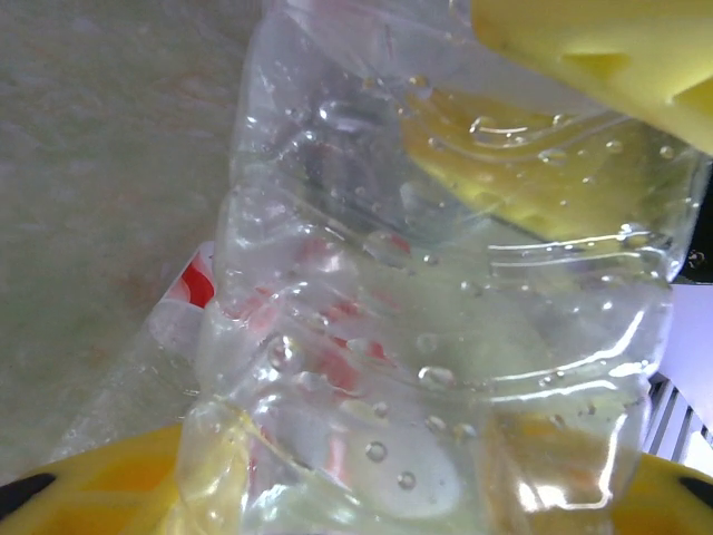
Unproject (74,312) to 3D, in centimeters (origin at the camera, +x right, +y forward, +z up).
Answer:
(-16.6, 25.5, -2.7)

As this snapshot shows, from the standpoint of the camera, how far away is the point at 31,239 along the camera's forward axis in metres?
0.26

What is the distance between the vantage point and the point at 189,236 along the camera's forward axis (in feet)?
1.05

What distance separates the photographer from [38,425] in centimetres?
22.1

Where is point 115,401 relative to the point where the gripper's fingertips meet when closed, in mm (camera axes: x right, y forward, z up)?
(-137, 149, -46)

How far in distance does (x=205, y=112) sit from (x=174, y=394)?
0.820ft

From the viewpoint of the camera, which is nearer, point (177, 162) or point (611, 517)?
point (611, 517)

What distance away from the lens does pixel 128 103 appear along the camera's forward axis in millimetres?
348

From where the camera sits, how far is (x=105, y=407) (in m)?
0.24

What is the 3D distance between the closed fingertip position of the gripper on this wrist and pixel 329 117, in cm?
19.5

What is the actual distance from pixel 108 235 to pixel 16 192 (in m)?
0.06

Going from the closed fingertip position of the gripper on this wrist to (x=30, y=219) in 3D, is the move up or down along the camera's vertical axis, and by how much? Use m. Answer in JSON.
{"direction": "up", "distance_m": 0.059}

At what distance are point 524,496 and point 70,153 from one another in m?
0.34

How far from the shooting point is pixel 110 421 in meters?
0.24

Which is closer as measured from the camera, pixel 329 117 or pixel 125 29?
pixel 329 117

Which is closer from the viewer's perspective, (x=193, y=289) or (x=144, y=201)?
(x=193, y=289)

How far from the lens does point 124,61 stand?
366 mm

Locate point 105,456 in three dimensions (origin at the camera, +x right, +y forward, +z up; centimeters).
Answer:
(-4.0, 6.9, -3.0)

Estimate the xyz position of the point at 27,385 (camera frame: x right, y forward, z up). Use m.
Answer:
(-0.172, 0.226, -0.062)

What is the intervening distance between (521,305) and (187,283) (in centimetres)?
18.1

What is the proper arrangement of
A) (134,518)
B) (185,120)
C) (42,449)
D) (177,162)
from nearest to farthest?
(134,518) → (42,449) → (177,162) → (185,120)

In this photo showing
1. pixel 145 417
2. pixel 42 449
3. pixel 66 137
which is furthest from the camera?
pixel 66 137

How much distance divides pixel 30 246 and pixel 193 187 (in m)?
0.12

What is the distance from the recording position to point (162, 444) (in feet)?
0.24

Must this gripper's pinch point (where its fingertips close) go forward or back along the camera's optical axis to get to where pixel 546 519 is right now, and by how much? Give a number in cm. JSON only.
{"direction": "back", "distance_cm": 3.6}

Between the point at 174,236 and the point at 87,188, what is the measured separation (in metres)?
0.06

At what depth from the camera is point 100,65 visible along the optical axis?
0.35 meters
